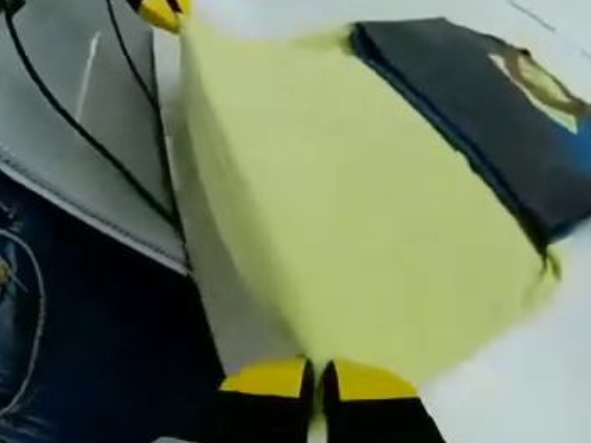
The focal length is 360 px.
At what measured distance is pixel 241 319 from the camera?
0.20 m

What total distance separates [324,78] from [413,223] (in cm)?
16.3

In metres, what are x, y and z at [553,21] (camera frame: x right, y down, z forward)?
(0.420, -0.319, 0.400)

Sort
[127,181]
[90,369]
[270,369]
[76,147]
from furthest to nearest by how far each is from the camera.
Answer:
[127,181], [76,147], [90,369], [270,369]

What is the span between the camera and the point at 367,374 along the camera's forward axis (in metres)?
0.10

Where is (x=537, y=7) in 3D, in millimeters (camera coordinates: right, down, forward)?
(419, -362, 428)

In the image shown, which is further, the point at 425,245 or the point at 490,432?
the point at 425,245

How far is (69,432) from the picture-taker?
146 mm

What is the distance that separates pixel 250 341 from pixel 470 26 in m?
0.45

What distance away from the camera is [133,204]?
0.744ft

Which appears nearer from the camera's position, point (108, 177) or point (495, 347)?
point (495, 347)

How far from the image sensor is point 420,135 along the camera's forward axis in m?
0.27

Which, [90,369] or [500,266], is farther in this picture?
[500,266]

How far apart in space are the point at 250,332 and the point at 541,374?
17.6cm

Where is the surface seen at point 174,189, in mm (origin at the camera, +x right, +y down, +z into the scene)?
(-94, -24, 266)

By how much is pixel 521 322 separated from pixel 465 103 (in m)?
0.20

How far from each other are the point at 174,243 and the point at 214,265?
0.04m

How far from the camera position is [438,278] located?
201mm

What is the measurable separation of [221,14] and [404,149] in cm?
35.8

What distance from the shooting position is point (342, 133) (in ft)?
0.87

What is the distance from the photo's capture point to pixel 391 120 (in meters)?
0.28

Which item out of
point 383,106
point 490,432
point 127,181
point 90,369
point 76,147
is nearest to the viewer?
point 490,432

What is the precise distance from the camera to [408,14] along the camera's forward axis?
402 mm
